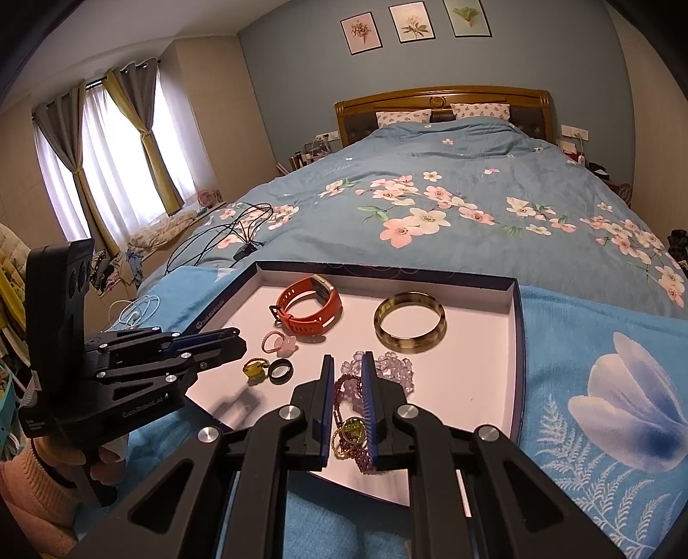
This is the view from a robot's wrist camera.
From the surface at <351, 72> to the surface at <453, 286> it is 242.2 centimeters.
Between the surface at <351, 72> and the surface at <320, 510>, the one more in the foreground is the surface at <320, 510>.
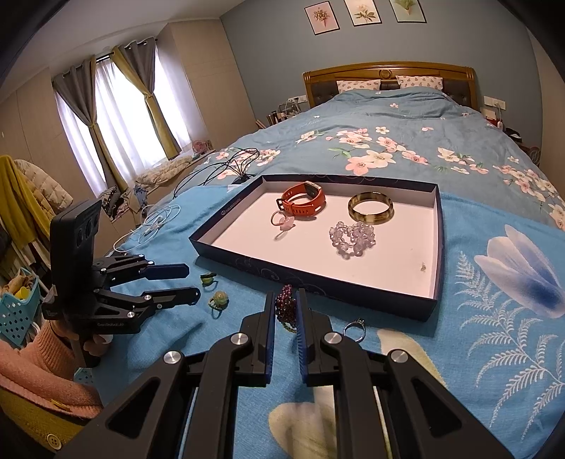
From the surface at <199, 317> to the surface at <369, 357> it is 19.4 centimeters.
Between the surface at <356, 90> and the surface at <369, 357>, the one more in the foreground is the surface at <369, 357>.
